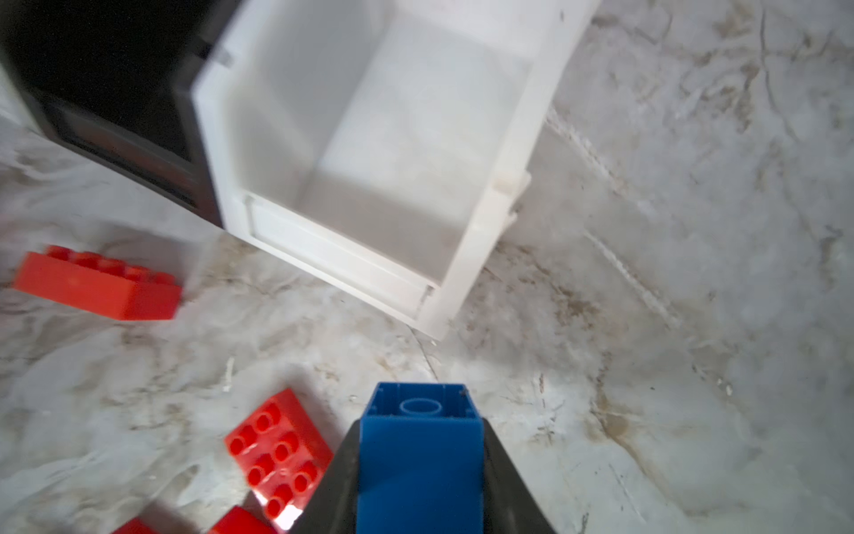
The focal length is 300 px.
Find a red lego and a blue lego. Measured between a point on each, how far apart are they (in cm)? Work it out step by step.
Red lego: pixel (84, 281), depth ≈ 15.4 cm
Blue lego: pixel (422, 423), depth ≈ 7.9 cm
Gap in the image plane ≈ 17.6 cm
Depth gap = 15.4 − 7.9 = 7.5 cm
Distance = √(gap in the image plane² + depth gap²) = √(17.6² + 7.5²) = 19.1 cm
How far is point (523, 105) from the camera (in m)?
0.106
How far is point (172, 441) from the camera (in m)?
0.170
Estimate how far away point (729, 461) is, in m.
0.155
